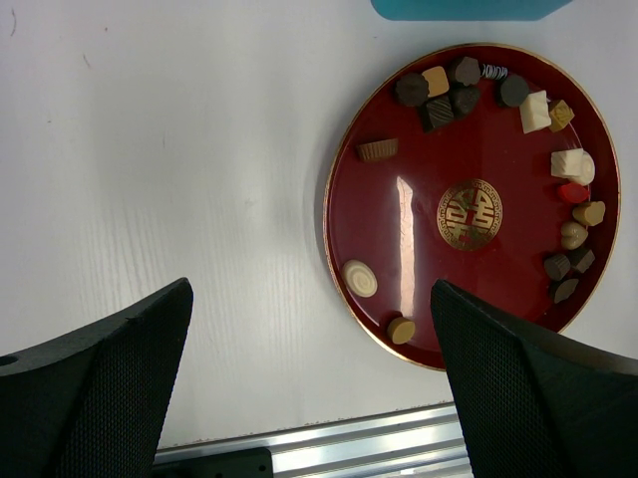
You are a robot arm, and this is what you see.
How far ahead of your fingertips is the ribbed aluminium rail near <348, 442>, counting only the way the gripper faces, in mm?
12mm

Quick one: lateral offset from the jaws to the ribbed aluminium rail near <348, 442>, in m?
0.032m to the right

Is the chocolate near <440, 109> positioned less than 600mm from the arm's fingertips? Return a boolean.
True

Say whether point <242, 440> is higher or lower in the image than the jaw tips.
Lower

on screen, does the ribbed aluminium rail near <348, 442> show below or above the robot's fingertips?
Below

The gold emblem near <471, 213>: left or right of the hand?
Right

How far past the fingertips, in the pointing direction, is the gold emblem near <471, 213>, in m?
0.180m

